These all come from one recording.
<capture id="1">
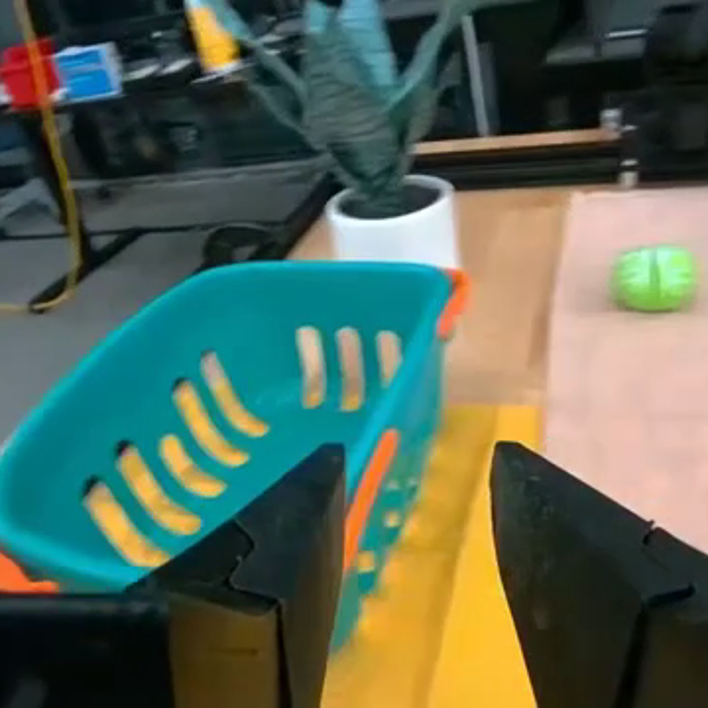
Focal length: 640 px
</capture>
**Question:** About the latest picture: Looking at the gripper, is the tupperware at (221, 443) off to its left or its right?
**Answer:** I'm going with left.

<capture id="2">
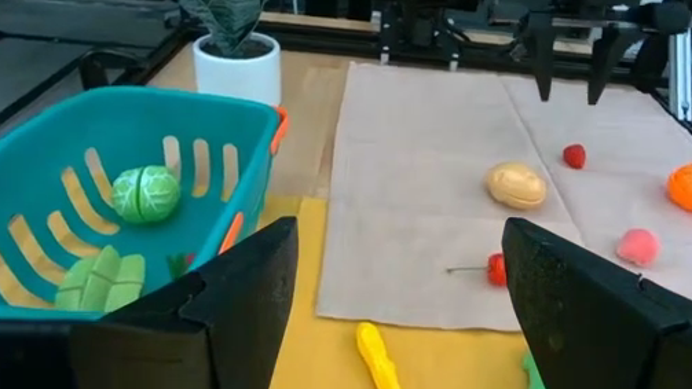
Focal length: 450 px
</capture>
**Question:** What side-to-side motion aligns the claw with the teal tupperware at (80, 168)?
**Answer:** Something like 22.2 centimetres left.

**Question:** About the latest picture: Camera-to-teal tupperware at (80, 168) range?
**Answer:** The camera is 33.7 centimetres from the teal tupperware at (80, 168).

